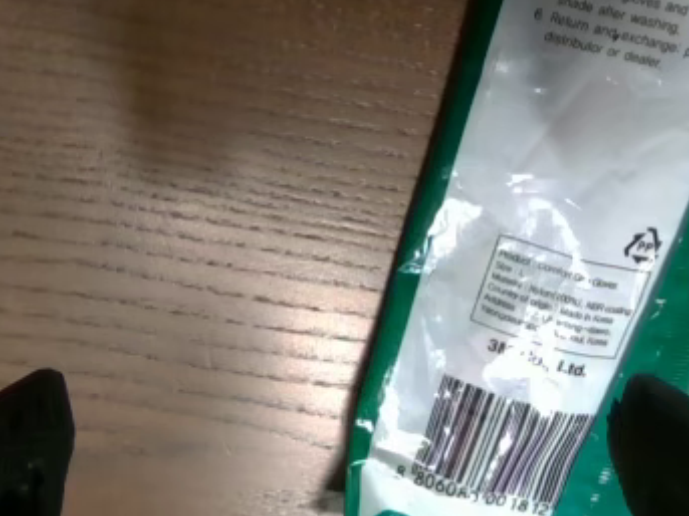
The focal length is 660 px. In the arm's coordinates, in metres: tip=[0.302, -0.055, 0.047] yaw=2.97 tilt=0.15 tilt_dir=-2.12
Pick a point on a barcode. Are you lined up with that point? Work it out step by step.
Barcode: at (501, 448)
Where the gripper would land: (320, 253)
Gap right in the picture: about 0.041 m
Gap up in the picture: about -0.046 m
Picture right, in the arm's axes = (cos(yaw), sin(yaw)) = (cos(2.97), sin(2.97)) = (-0.985, 0.171)
Picture up, in the arm's axes = (-sin(yaw), cos(yaw)) = (-0.171, -0.985)
Move = gap right * picture right + gap up * picture up = 0.041 * (-0.985, 0.171) + (-0.046) * (-0.171, -0.985) = (-0.033, 0.052) m
Goal = tip + move = (0.302, -0.055) + (-0.033, 0.052) = (0.269, -0.003) m
Distance to move = sqrt((-0.033)^2 + 0.052^2) = 0.062 m
Lined up (within 0.02 m)? 0.062 >= 0.02, so no
